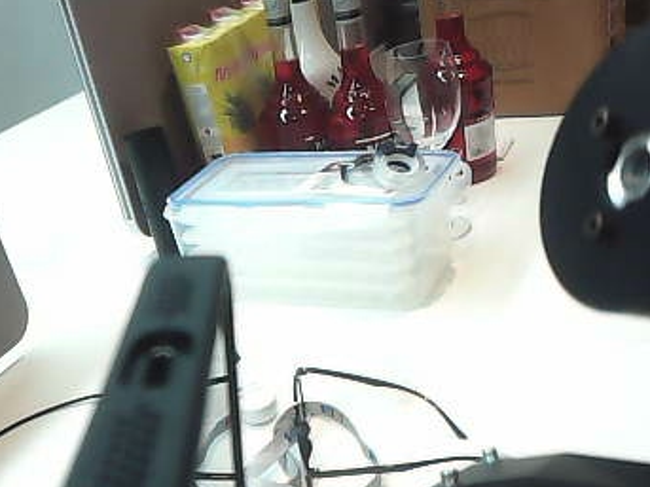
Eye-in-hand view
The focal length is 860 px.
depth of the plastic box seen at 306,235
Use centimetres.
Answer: 83.1 cm
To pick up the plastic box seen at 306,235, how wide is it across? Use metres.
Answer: 0.161 m
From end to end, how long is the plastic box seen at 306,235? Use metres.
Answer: 0.281 m
